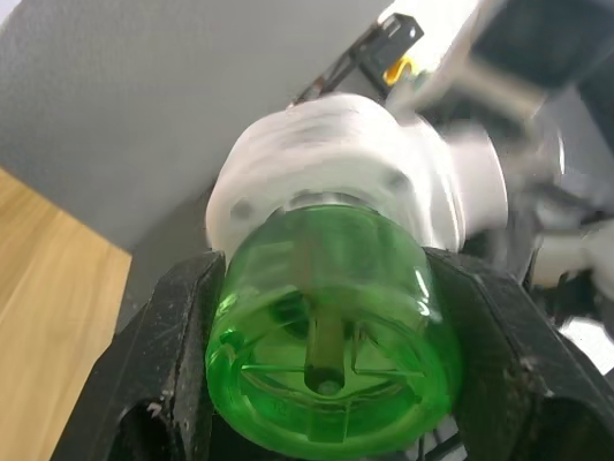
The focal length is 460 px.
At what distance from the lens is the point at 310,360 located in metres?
0.078

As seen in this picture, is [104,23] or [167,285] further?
[104,23]

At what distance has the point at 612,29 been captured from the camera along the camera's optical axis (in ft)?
0.494

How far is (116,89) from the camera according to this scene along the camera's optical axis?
715mm

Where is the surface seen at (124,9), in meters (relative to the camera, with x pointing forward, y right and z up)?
(0.636, -0.260, 0.315)

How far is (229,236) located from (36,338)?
34.0 centimetres

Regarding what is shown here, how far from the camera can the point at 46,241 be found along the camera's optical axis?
1.513 ft

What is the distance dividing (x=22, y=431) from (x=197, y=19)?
2.013ft

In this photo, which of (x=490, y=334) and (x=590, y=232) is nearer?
(x=490, y=334)

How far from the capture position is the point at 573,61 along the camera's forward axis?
160mm

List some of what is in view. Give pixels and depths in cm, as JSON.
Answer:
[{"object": "green liquid bottle", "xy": [332, 332], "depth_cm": 7.6}]

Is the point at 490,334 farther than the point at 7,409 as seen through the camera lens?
No

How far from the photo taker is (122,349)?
64 millimetres

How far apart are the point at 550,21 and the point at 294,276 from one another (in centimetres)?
13.7

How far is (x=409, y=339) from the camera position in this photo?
0.073 meters

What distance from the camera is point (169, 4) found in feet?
2.174

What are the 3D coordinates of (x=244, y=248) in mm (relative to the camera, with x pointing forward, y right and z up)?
(92, -13, -3)

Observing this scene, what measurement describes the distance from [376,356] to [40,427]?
13.10 inches
